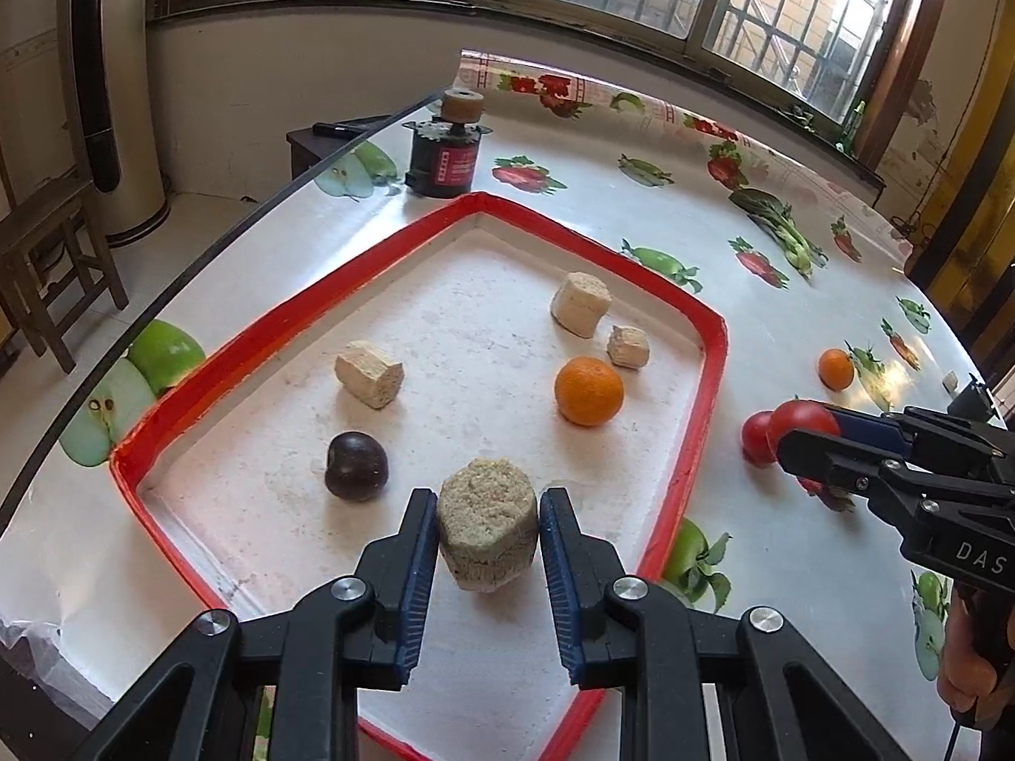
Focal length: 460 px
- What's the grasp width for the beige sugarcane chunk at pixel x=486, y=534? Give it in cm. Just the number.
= 2.4
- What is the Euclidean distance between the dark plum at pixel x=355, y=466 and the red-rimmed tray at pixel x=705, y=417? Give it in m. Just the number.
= 0.174
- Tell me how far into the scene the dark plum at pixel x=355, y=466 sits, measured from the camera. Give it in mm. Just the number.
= 170
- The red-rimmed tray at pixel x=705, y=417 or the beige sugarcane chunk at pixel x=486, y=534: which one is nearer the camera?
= beige sugarcane chunk
